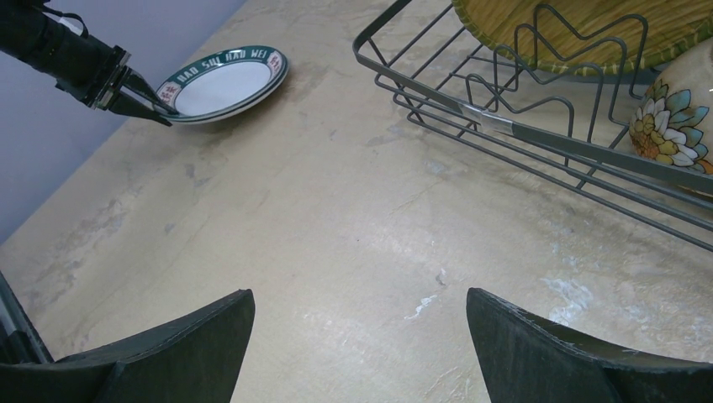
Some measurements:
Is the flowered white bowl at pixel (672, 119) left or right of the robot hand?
right
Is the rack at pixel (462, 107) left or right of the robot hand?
right
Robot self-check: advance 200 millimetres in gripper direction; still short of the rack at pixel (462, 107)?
no
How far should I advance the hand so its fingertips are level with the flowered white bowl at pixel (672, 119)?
0.112 metres
